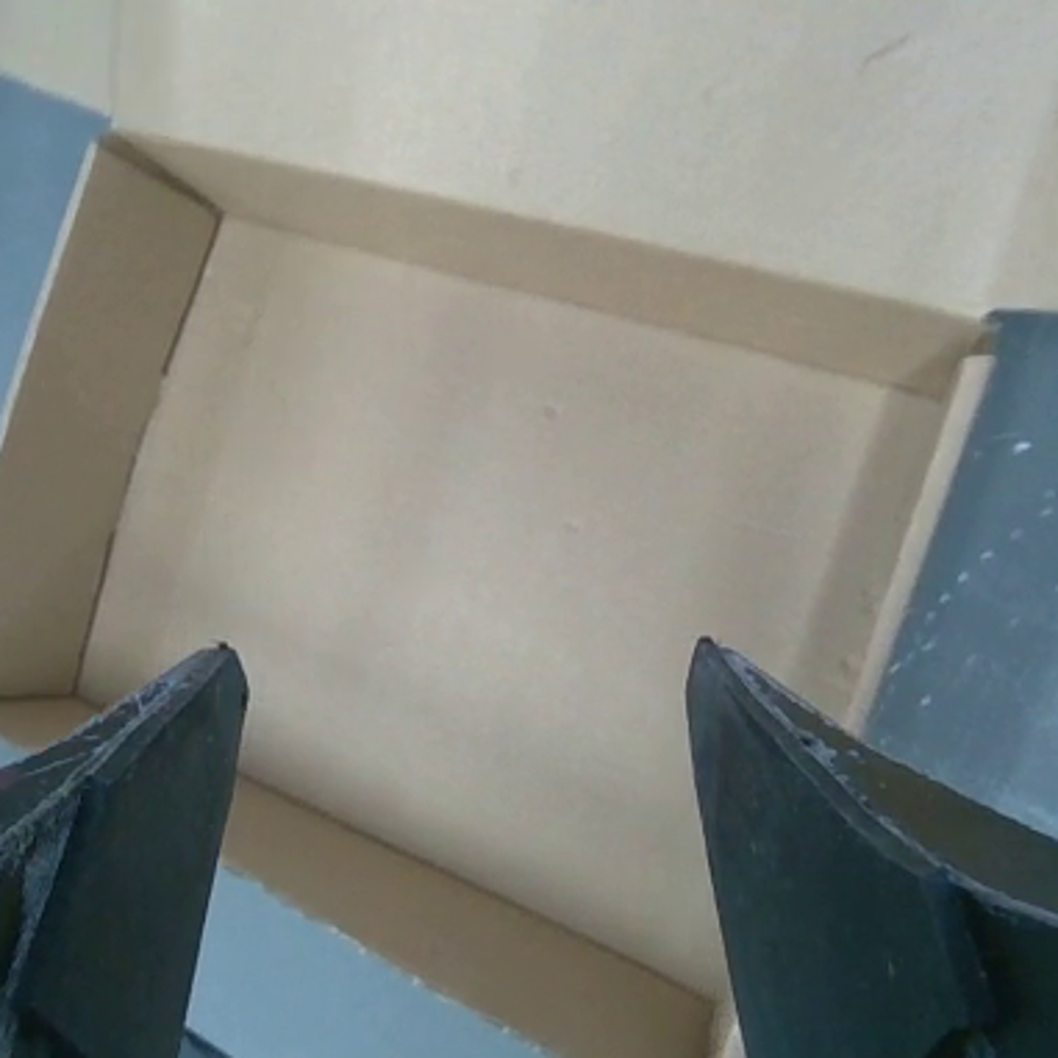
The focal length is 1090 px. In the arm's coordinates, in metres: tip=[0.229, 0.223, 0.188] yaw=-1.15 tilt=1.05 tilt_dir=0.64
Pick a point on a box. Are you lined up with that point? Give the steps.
Box: at (556, 215)
Going straight down, the gripper lands at: (690, 669)
Gap right in the image ~ -0.019 m
Gap up in the image ~ 0.112 m
Image right, in the arm's axes = (cos(yaw), sin(yaw)) = (cos(-1.15), sin(-1.15)) = (0.408, -0.913)
Image up, in the arm's axes = (-sin(yaw), cos(yaw)) = (0.913, 0.408)
Move = gap right * image right + gap up * image up = -0.019 * (0.408, -0.913) + 0.112 * (0.913, 0.408) = (0.095, 0.063) m
Goal = tip + move = (0.229, 0.223) + (0.095, 0.063) = (0.324, 0.286) m
Length of the move = sqrt(0.095**2 + 0.063**2) = 0.114 m
Lined up (within 0.02 m)? 0.114 >= 0.02, so no
